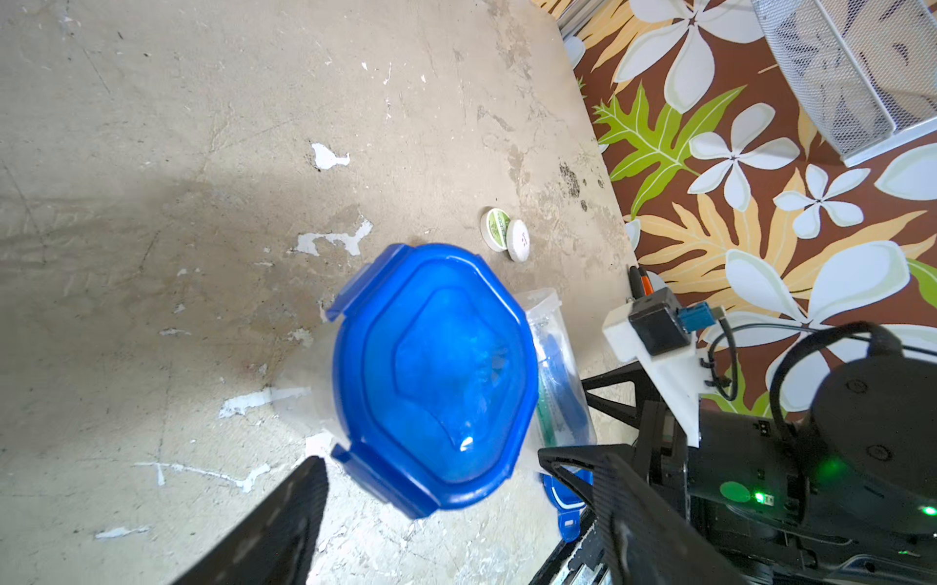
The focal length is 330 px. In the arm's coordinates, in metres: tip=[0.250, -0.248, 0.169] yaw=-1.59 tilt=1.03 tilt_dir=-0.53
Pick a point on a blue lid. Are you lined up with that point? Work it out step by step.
Blue lid: at (436, 374)
Going straight down, the gripper lands at: (446, 471)
Error right in the picture ≈ -0.006 m
Error up in the picture ≈ 0.028 m
Picture right, in the arm's axes = (cos(yaw), sin(yaw)) = (cos(-1.59), sin(-1.59)) = (-0.019, -1.000)
Picture up, in the arm's axes = (-sin(yaw), cos(yaw)) = (1.000, -0.019)
Move = error right × picture right + error up × picture up = -0.006 × (-0.019, -1.000) + 0.028 × (1.000, -0.019) = (0.028, 0.005) m
Goal = tip + move = (0.250, -0.248) + (0.028, 0.005) = (0.278, -0.243) m
Distance to move = √(0.028² + 0.005²) = 0.028 m
Lined up (within 0.02 m)? 0.028 ≥ 0.02, so no
